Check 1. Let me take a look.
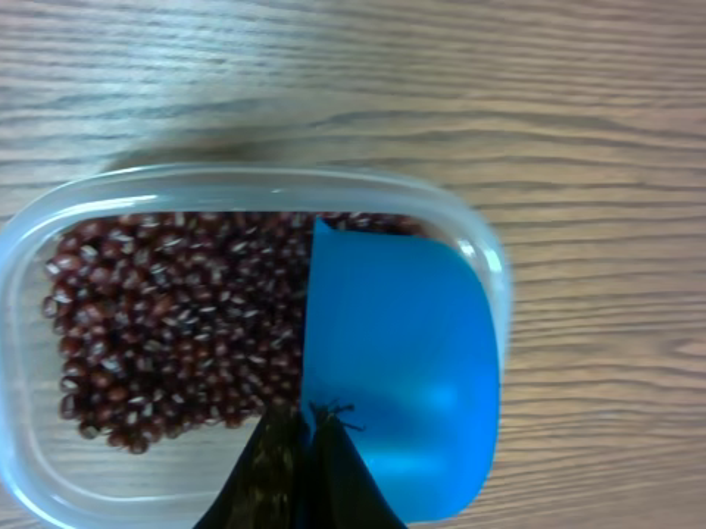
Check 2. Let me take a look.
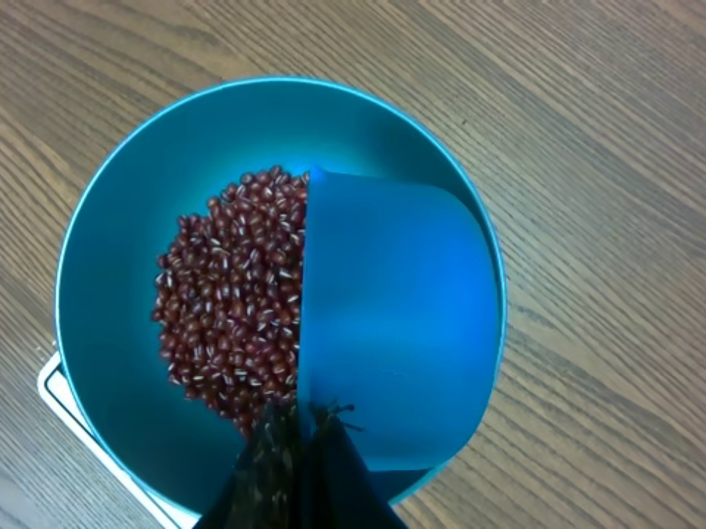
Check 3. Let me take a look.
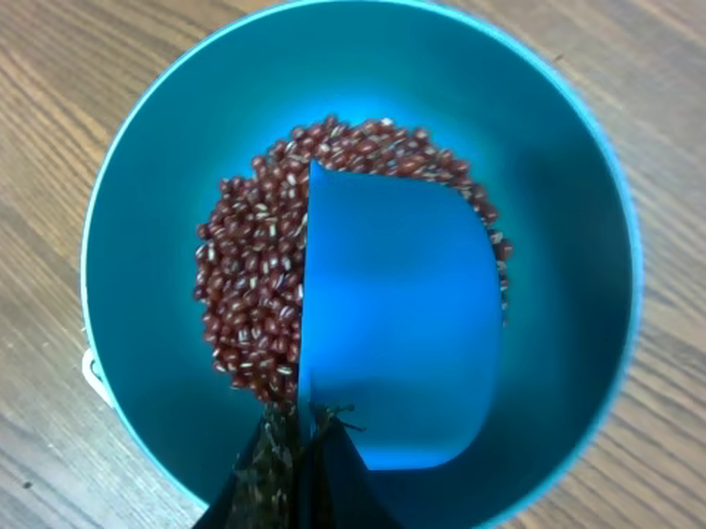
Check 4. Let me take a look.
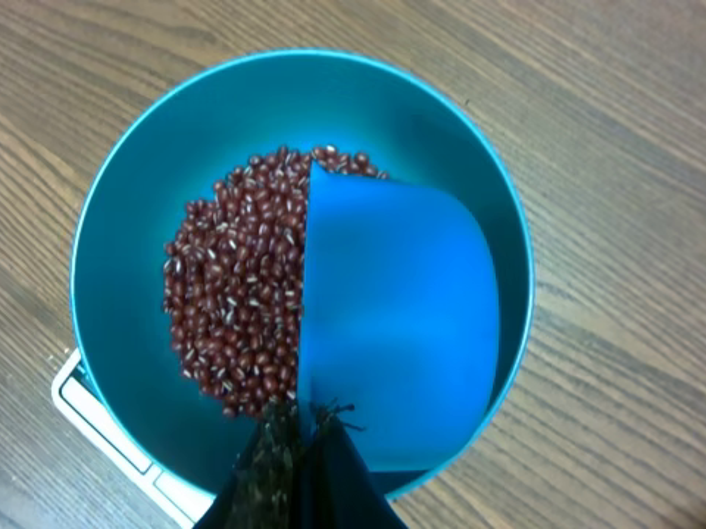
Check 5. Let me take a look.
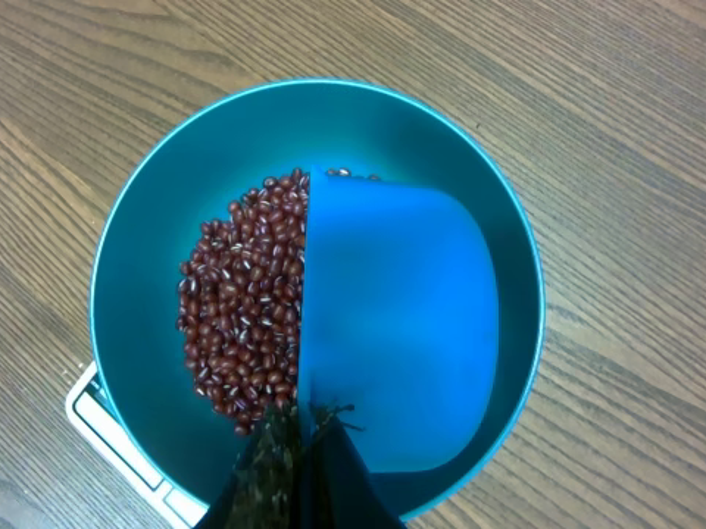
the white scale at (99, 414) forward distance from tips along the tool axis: 13 centimeters
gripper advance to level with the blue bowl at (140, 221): 12 centimeters
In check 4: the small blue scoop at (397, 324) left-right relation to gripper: right
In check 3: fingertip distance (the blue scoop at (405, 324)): 3 centimeters
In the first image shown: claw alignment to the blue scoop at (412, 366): 2 centimeters to the right and 0 centimeters up
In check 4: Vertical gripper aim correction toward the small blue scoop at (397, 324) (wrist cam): up
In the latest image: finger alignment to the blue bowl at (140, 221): 7 centimeters to the left and 0 centimeters up
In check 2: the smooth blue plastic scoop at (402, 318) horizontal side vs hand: right
